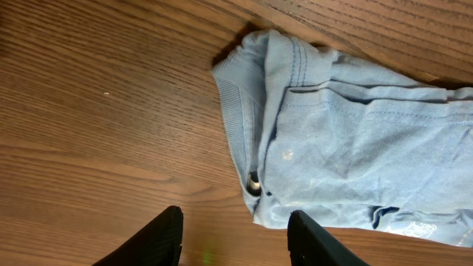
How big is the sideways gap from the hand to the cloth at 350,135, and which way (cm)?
That's 9 cm to the right.
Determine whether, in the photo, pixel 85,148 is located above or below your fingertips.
Pixel 85,148 appears above the fingertips in the photo.
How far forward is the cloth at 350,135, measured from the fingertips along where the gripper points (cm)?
9 cm forward.
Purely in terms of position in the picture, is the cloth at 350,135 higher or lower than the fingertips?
The cloth at 350,135 is higher in the picture.
